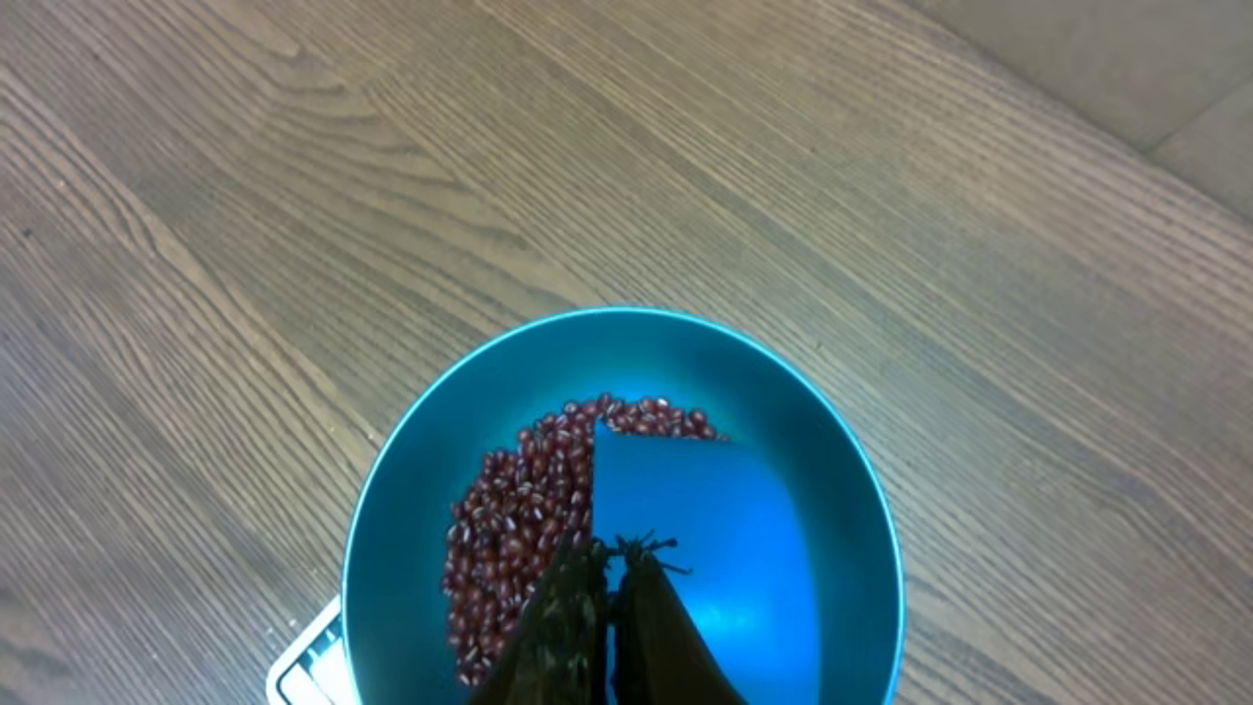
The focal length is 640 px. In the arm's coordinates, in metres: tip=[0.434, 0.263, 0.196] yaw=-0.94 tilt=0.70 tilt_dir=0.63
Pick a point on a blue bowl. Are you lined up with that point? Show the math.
Blue bowl: at (637, 353)
Going straight down, the gripper lands at: (622, 544)
Offset right in the picture: about 0.006 m
Offset up in the picture: about 0.070 m
Picture right, in the arm's axes = (cos(yaw), sin(yaw)) = (cos(-0.94), sin(-0.94)) = (0.590, -0.808)
Picture up, in the arm's axes = (-sin(yaw), cos(yaw)) = (0.808, 0.590)
Move = offset right * picture right + offset up * picture up = 0.006 * (0.590, -0.808) + 0.070 * (0.808, 0.590) = (0.060, 0.036) m
Target = tip + move = (0.434, 0.263) + (0.060, 0.036) = (0.494, 0.299) m
Distance to move = sqrt(0.060^2 + 0.036^2) = 0.070 m
Lined up (within 0.02 m)? 0.070 >= 0.02, so no
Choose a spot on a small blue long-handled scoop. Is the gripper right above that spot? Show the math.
Small blue long-handled scoop: at (694, 490)
Going straight down, the gripper lands at: (622, 544)
Offset right in the picture: about 0.016 m
Offset up in the picture: about 0.015 m
Picture right, in the arm's axes = (cos(yaw), sin(yaw)) = (cos(-0.94), sin(-0.94)) = (0.590, -0.808)
Picture up, in the arm's axes = (-sin(yaw), cos(yaw)) = (0.808, 0.590)
Move = offset right * picture right + offset up * picture up = 0.016 * (0.590, -0.808) + 0.015 * (0.808, 0.590) = (0.022, -0.004) m
Target = tip + move = (0.434, 0.263) + (0.022, -0.004) = (0.456, 0.259) m
Distance to move = sqrt(0.022^2 + (-0.004)^2) = 0.022 m
Lined up (within 0.02 m)? 0.022 >= 0.02, so no
